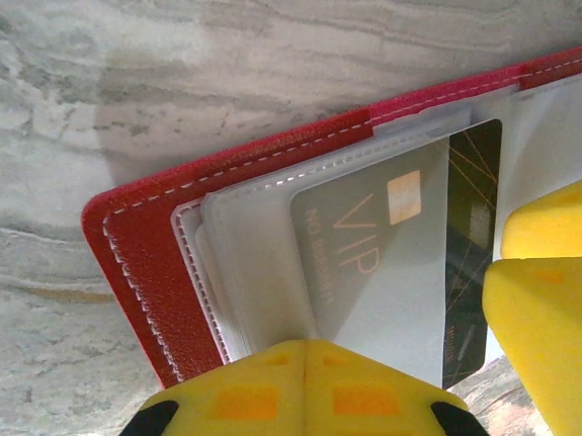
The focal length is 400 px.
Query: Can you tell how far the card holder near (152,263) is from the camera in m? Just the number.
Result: 0.076
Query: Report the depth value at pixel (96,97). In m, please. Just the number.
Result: 0.065
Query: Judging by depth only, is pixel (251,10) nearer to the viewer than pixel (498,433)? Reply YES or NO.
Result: YES
